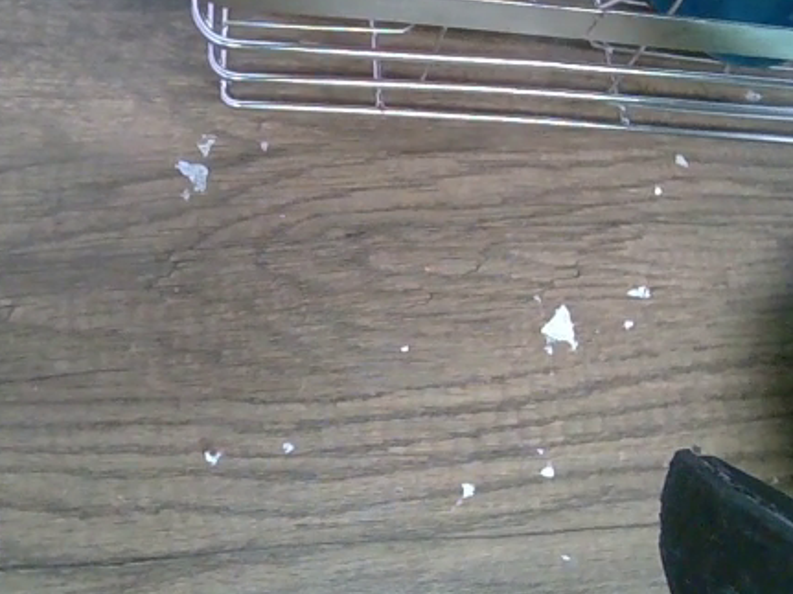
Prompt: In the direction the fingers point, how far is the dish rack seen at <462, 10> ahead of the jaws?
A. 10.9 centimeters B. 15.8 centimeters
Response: B

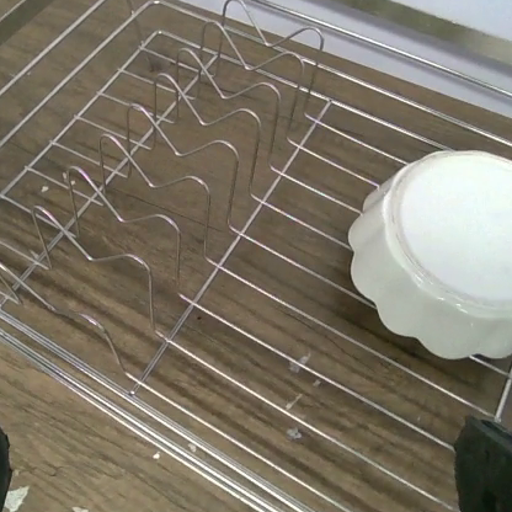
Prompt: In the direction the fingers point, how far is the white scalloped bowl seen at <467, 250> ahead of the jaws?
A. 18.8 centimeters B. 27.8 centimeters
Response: A

